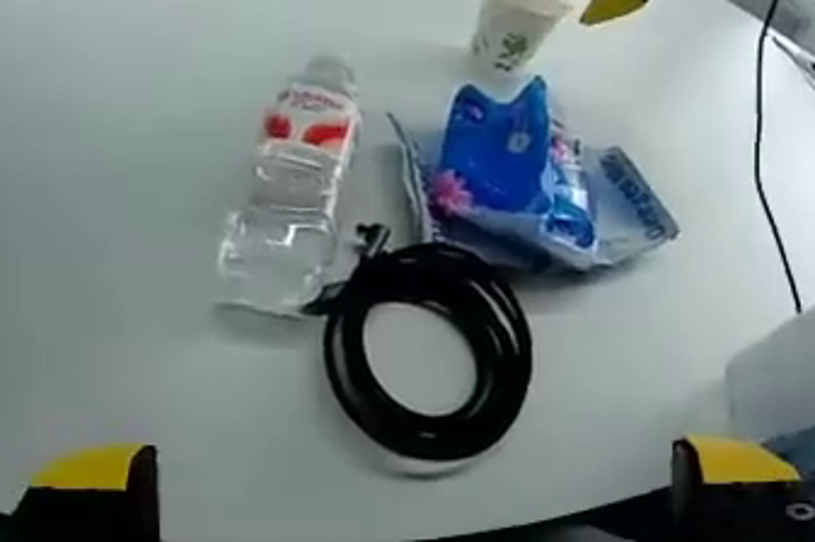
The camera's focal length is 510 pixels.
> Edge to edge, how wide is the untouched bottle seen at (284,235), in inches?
I'd put it at 1.8in.
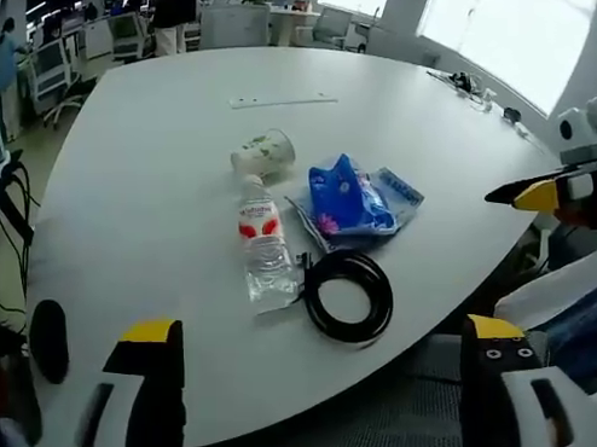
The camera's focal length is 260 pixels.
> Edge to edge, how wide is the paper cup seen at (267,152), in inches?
I'd put it at 2.4in.
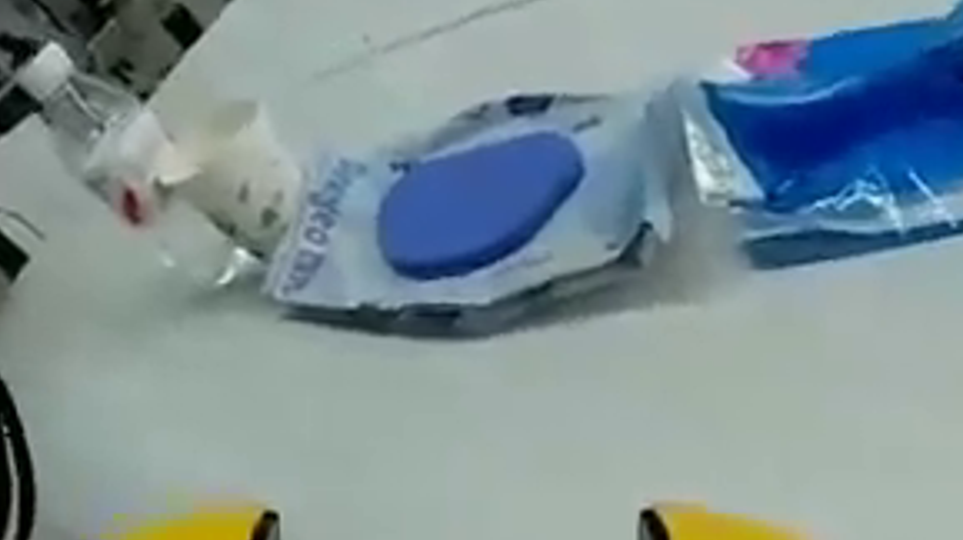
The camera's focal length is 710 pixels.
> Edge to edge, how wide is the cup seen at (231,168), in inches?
I'd put it at 2.3in.
